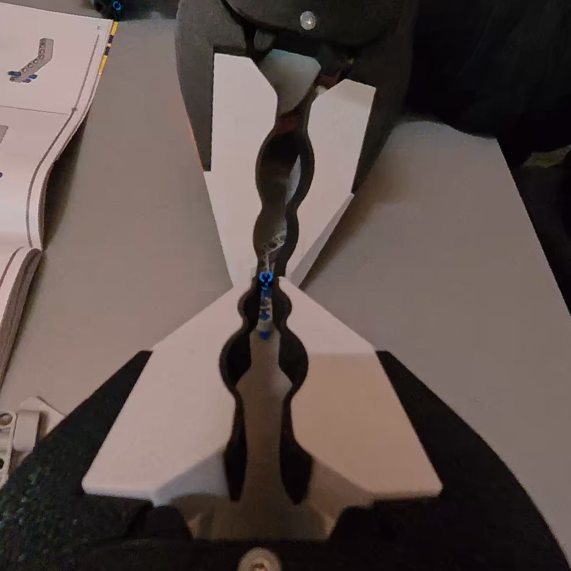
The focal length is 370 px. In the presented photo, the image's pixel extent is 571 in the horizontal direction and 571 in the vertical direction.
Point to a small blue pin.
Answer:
(266, 277)

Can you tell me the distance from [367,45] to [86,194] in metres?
0.151

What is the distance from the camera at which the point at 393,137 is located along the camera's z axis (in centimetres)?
26.3

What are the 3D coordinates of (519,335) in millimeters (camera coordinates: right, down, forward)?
(125, 29, 204)

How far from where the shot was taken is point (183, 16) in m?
0.137

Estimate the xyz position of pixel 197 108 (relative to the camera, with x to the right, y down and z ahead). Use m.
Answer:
(-0.034, -0.065, 0.144)

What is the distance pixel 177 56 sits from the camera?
140 mm

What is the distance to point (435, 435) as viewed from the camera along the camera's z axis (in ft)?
0.242

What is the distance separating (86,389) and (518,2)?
0.305 meters

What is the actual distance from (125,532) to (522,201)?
284mm

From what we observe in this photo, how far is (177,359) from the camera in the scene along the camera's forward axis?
3.57 inches

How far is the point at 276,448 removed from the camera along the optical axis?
0.152 metres

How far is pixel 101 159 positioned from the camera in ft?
0.686

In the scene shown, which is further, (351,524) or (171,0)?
(171,0)

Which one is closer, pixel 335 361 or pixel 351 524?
pixel 351 524

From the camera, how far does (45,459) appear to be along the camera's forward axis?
0.207 ft

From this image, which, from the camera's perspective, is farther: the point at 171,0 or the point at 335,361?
the point at 171,0
